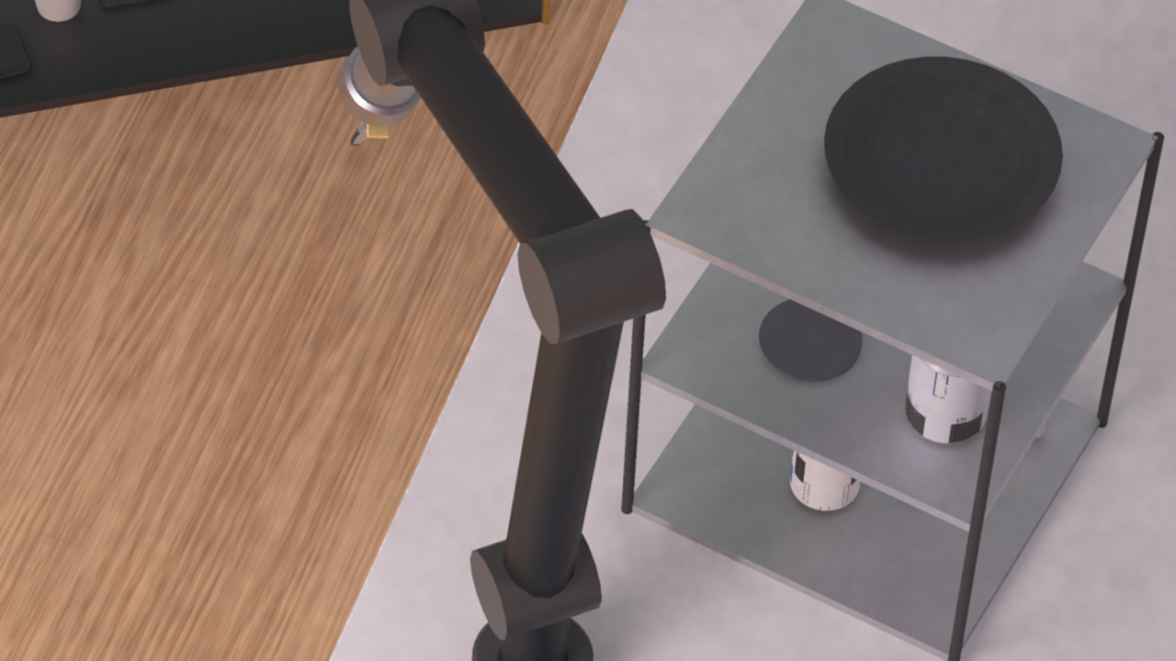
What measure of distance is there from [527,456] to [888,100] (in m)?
0.495

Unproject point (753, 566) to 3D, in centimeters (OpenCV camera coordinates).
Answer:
(15.5, 22.2, 448.4)

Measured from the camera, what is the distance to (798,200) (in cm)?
419.7

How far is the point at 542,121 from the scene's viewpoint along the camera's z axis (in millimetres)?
5683

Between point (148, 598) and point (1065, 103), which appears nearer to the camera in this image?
point (1065, 103)

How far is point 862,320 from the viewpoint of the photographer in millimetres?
4120

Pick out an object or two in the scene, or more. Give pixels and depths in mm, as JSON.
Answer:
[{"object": "plate", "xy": [943, 149], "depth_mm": 4232}]

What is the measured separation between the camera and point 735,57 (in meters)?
4.864

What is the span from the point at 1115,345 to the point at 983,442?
384mm

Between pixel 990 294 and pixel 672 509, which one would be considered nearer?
pixel 990 294

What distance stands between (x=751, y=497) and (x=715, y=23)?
0.598m

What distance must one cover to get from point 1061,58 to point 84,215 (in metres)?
1.287

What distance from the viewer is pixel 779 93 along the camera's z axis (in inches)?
168.12

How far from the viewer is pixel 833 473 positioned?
4.462 metres

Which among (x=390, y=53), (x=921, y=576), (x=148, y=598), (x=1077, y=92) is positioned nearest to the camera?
(x=390, y=53)

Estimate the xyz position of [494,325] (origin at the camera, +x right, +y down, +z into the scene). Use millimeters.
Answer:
(-91, -5, 4650)

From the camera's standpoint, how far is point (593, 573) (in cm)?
425.5

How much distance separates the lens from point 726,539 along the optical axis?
14.742 feet
